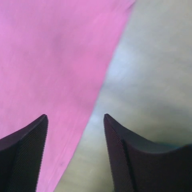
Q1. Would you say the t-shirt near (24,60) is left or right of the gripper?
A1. Left.

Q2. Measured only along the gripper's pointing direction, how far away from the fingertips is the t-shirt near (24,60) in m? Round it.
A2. Roughly 0.12 m.

